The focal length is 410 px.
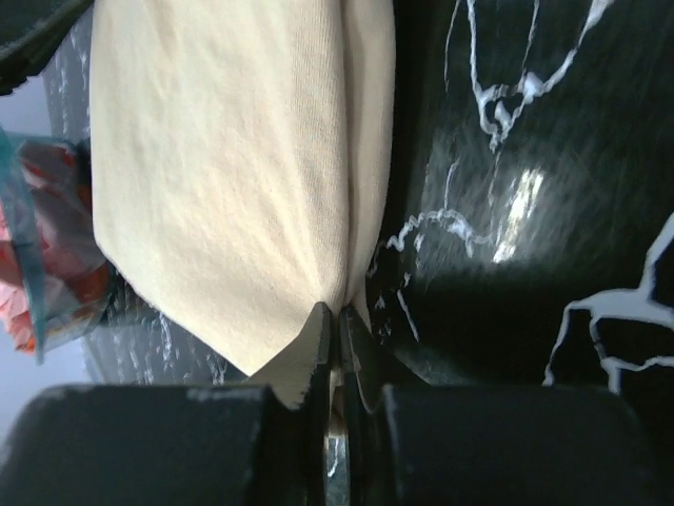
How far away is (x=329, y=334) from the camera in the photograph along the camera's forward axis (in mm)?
112

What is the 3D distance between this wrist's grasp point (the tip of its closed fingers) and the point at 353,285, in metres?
0.021

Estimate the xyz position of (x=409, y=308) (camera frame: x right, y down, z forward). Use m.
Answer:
(0.022, 0.017, 0.136)

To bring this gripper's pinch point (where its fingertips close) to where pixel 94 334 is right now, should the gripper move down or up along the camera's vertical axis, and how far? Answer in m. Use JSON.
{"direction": "down", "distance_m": 0.111}

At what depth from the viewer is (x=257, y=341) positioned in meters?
0.175

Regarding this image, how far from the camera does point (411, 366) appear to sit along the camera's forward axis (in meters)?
0.140

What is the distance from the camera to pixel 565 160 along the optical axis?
91 mm

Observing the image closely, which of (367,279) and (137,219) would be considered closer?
(367,279)

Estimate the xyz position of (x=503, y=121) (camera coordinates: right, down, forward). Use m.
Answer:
(0.039, -0.033, 0.099)

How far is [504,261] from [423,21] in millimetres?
68

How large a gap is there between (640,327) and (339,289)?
7.8cm

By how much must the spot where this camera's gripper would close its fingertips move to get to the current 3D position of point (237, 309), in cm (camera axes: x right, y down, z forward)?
(-4.4, 0.3, 3.1)

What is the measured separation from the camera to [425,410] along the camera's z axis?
0.107ft

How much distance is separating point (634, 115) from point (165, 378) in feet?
1.347

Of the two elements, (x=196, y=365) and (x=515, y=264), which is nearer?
(x=515, y=264)

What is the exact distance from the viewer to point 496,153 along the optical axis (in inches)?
4.03

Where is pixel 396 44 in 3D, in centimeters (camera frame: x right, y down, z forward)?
(1.6, -6.1, 11.8)

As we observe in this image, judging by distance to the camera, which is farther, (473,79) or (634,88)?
(473,79)

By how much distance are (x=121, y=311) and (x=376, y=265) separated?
438mm

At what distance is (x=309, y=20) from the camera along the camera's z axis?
11.4 cm

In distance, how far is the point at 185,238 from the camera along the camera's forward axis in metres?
0.198

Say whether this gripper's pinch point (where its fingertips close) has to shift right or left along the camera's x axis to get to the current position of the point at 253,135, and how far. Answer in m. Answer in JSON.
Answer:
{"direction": "left", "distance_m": 0.031}

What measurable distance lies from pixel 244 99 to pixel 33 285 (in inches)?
14.06

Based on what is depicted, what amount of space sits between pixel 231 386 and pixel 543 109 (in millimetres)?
91

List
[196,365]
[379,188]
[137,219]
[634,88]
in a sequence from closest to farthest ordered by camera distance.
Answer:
[634,88] → [379,188] → [137,219] → [196,365]

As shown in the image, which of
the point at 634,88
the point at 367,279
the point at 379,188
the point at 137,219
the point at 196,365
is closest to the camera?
the point at 634,88

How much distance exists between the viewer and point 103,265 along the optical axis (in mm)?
458
